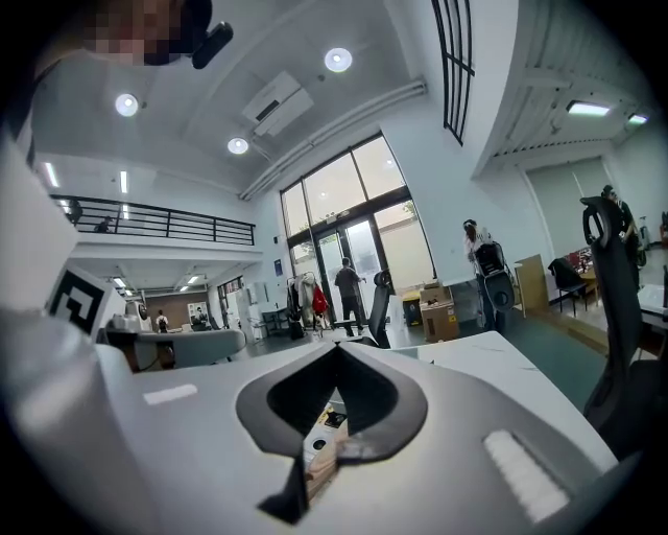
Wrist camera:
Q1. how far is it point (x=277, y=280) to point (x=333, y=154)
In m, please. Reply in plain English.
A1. In the real scene, point (x=277, y=280) and point (x=333, y=154) are separated by 3.791 m, point to point.

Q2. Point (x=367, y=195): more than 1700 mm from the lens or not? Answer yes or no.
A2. Yes.

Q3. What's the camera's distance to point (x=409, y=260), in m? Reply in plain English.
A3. From the viewpoint of this photo, point (x=409, y=260) is 2.945 m away.

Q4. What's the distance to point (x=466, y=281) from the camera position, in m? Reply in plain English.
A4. Along the camera's viewing axis, point (x=466, y=281) is 1.823 m out.

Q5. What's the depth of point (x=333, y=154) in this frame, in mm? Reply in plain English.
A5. Point (x=333, y=154) lies at roughly 3718 mm from the camera.

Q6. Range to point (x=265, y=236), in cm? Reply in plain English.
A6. From the lens, point (x=265, y=236) is about 452.5 cm away.

